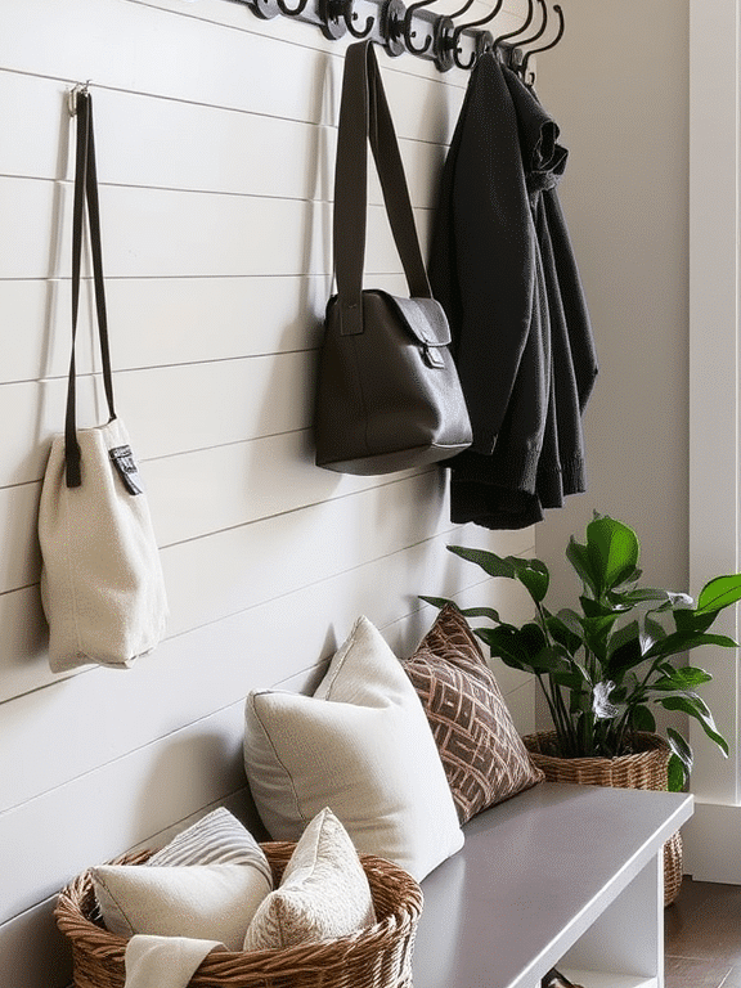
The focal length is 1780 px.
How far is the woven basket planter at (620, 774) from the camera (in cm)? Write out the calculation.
Edge pixels: (525, 736), (678, 893)
Actual size ~ 42.7 cm
Size in pixels = sqrt((678 - 525)**2 + (893 - 736)**2) = 219 px
Depth = focal length * actual size / size in pixels = 1780 * 42.7 / 219 = 347.1 cm
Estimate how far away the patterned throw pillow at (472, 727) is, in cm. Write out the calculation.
Edge pixels: (440, 609), (525, 789)
Actual size ~ 34.4 cm
Size in pixels = sqrt((525 - 440)**2 + (789 - 609)**2) = 199 px
Depth = focal length * actual size / size in pixels = 1780 * 34.4 / 199 = 307.7 cm
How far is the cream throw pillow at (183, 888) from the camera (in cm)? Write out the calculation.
Edge pixels: (93, 879), (272, 879)
Actual size ~ 20.5 cm
Size in pixels = 272 - 93 = 179 px
Depth = focal length * actual size / size in pixels = 1780 * 20.5 / 179 = 203.9 cm
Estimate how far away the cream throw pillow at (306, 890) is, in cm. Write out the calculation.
Edge pixels: (331, 810), (246, 951)
Actual size ~ 18.9 cm
Size in pixels = sqrt((331 - 246)**2 + (951 - 810)**2) = 165 px
Depth = focal length * actual size / size in pixels = 1780 * 18.9 / 165 = 203.9 cm
